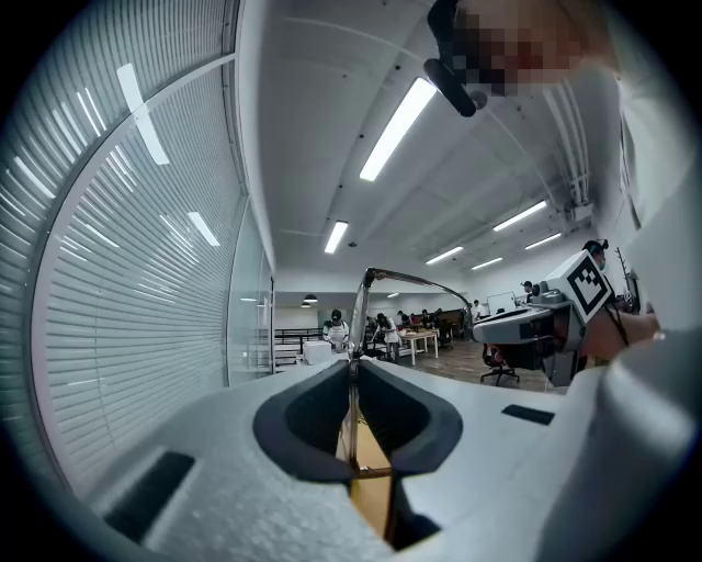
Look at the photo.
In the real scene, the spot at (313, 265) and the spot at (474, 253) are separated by 19.8 feet, point to point.
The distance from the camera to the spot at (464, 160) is 7.2 feet.
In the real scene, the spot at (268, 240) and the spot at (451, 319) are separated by 19.5 feet, point to point.
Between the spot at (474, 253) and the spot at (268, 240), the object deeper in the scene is the spot at (474, 253).
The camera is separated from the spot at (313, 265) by 15.0 feet.
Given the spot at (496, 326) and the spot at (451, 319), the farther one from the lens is the spot at (451, 319).
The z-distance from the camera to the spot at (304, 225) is 12.7 feet.
